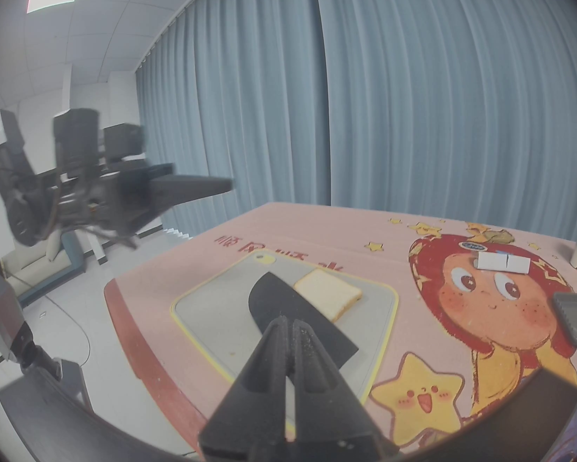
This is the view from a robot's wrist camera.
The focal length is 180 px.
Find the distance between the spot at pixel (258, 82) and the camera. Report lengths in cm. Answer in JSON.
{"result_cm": 100.9}
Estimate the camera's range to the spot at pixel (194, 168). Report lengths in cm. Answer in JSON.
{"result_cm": 173.1}
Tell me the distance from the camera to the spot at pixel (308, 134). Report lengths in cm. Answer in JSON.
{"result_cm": 99.6}
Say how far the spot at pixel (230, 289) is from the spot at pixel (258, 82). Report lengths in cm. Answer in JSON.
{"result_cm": 133.2}
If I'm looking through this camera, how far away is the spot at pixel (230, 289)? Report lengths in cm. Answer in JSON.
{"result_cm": 25.2}
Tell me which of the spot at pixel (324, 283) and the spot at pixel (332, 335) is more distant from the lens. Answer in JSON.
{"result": "spot at pixel (324, 283)"}
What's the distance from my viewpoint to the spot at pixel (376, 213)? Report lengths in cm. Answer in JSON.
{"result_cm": 49.3}
